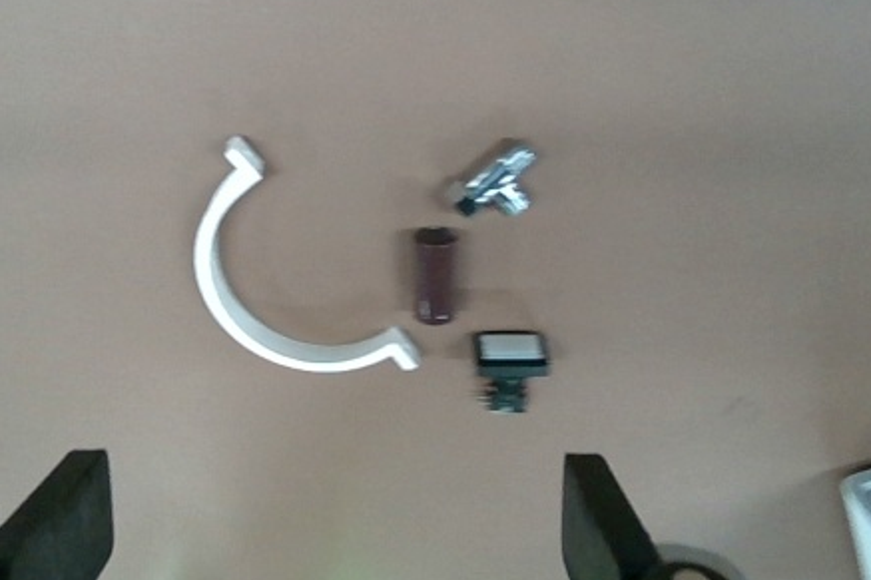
fingertip distance (the white curved clamp at (389, 345)) ... 38.0 centimeters
